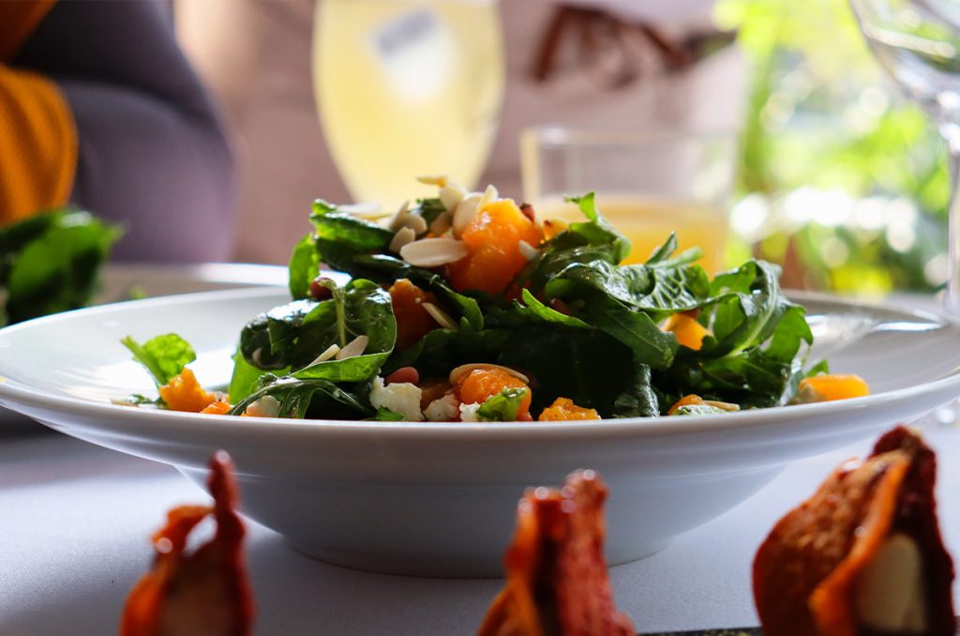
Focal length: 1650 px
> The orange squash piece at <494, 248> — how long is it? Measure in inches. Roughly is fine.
1 inch.
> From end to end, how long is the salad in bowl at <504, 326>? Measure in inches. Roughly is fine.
8 inches.
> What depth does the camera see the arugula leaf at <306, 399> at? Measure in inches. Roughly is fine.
15 inches.
